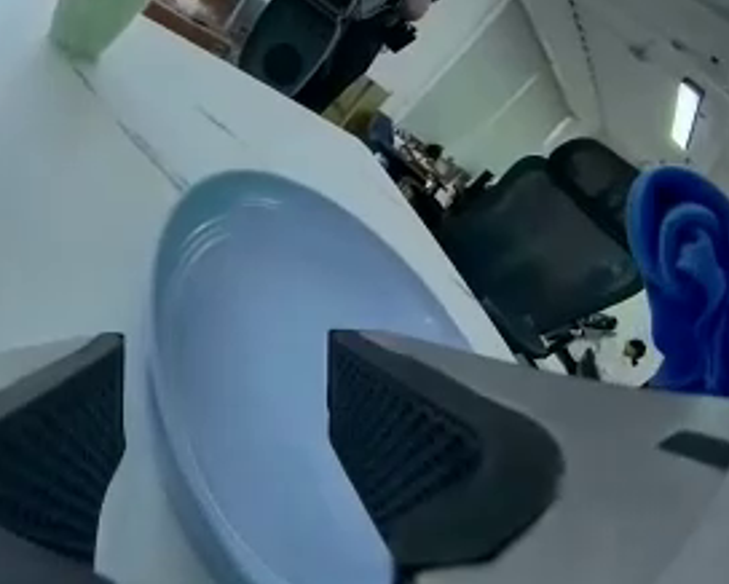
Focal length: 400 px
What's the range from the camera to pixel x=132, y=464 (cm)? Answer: I'd say 12.3 cm.
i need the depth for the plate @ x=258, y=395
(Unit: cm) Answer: Close to 18.2 cm.
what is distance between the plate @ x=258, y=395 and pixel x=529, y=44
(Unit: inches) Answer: Roughly 189.8 in in a straight line.
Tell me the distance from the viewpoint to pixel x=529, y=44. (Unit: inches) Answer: That's 150.9 in.
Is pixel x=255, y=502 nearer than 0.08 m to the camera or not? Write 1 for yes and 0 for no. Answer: 0
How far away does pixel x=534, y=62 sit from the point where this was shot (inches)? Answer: The depth is 163.2 in.
